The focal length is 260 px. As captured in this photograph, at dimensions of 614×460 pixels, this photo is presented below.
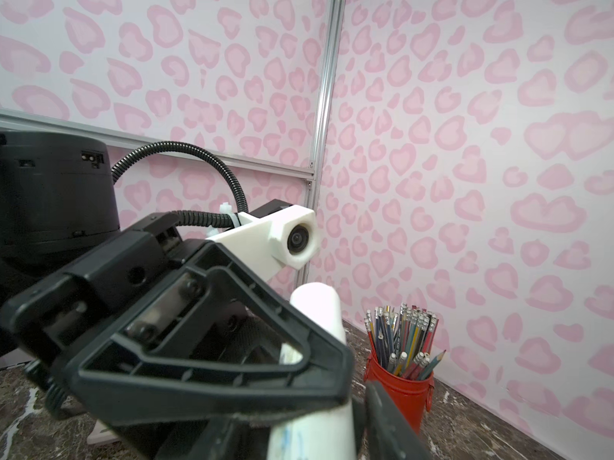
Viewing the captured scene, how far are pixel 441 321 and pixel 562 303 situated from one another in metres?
0.214

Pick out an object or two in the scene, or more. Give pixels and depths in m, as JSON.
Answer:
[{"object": "glue stick", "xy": [317, 306], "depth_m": 0.106}]

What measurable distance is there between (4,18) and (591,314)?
41.86 inches

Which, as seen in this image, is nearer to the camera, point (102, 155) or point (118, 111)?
point (102, 155)

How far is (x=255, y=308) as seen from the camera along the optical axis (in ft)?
0.331

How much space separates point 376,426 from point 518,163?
60.5cm

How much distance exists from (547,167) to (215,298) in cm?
61.7

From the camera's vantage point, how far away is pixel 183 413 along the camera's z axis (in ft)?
0.248

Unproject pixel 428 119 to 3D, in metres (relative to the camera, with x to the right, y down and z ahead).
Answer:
(0.296, -0.254, 0.634)

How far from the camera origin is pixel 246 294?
4.03 inches

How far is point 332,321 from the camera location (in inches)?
3.95

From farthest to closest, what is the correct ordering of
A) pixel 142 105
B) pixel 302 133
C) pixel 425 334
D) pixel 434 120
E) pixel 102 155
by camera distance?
pixel 302 133 → pixel 434 120 → pixel 142 105 → pixel 425 334 → pixel 102 155

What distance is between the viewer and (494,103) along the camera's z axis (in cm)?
53.6

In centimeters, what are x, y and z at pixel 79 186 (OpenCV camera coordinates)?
(-12.3, -2.2, 13.9)

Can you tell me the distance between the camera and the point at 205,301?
0.104 meters

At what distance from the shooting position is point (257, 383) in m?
0.078

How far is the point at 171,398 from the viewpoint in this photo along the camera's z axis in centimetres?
7.4

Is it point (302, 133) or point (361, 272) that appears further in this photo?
point (302, 133)
